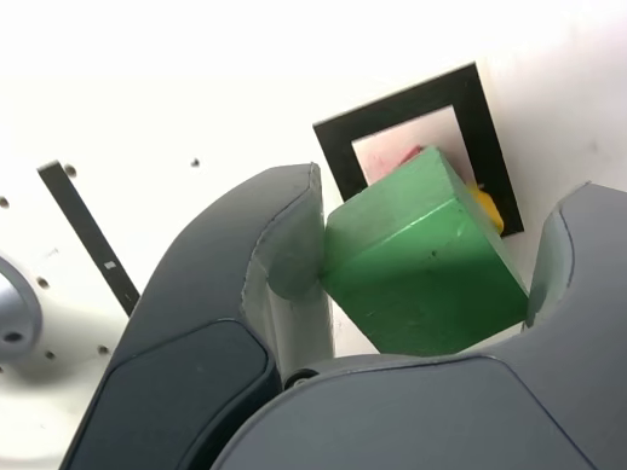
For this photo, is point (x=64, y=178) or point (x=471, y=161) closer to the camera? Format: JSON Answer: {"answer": "point (x=471, y=161)"}
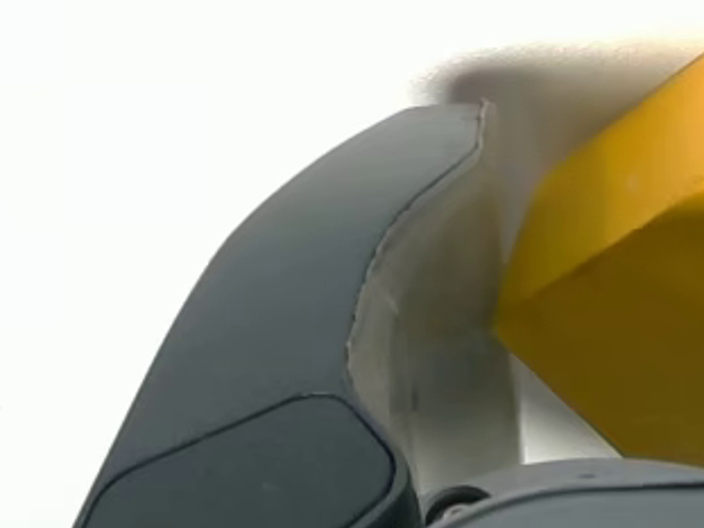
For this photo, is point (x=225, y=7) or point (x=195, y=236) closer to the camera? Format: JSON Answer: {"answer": "point (x=225, y=7)"}
